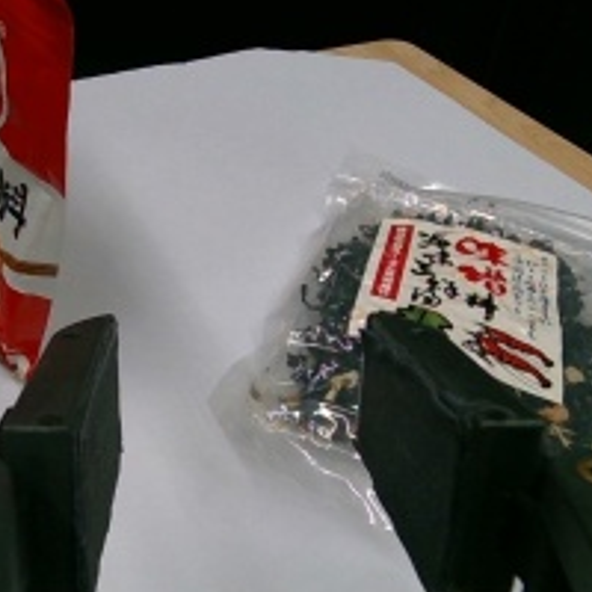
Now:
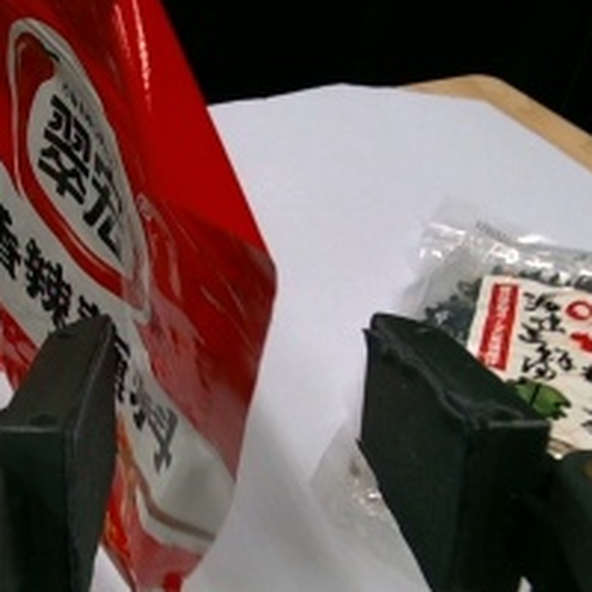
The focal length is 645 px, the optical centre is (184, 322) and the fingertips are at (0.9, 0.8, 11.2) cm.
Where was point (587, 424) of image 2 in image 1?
[466, 343]
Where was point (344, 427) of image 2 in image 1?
[248, 358]
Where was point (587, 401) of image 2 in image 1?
[468, 323]
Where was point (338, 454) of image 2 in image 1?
[239, 379]
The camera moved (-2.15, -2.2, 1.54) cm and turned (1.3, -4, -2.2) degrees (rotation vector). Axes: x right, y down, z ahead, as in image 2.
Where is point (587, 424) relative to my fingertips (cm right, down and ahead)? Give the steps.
Same point in image 1: (466, 343)
Lens distortion: small
With the camera's turn undone = (466, 343) rotated by (-1.3, 4, 2.2) degrees = (520, 371)
Shift in x = 520 − 587 = -67 px
Pixels from centre = 520 − 184 = 336 px
Depth = (focal length × move right − pixels from centre × move ahead) ÷ shift = (645 × (-2.15) − 336 × 1.54) ÷ (-67) = (-1386.75 − 517.44) ÷ (-67) = -1904.19 ÷ (-67) = 28.4 cm
Right of the camera ≈ 17.9 cm
Down from the camera ≈ 4.6 cm
From the fingertips = (right, down, depth) − fingertips = (17.9, 4.6, 28.4) − (0.9, 0.8, 11.2) = (17.0, 3.8, 17.2) cm
Between the fingers? no
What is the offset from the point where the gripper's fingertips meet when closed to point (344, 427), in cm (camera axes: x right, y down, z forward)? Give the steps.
Same point in image 1: (248, 358)
Lens distortion: small
With the camera's turn undone = (248, 358) rotated by (-1.3, 4, 2.2) degrees = (292, 376)
Shift in x = 292 − 344 = -52 px
Pixels from centre = 292 − 184 = 108 px
Depth = (focal length × move right − pixels from centre × move ahead) ÷ shift = (645 × (-2.15) − 108 × 1.54) ÷ (-52) = (-1386.75 − 166.32) ÷ (-52) = -1553.07 ÷ (-52) = 29.9 cm
Right of the camera = (x − centre x) × depth ÷ focal length = (344 − 184) × 29.9 ÷ 645 = 7.4 cm
Down from the camera = (y − centre y) × depth ÷ focal length = (427 − 322) × 29.9 ÷ 645 = 4.9 cm
From the fingertips = (right, down, depth) − fingertips = (7.4, 4.9, 29.9) − (0.9, 0.8, 11.2) = (6.5, 4.1, 18.7) cm
Between the fingers? no
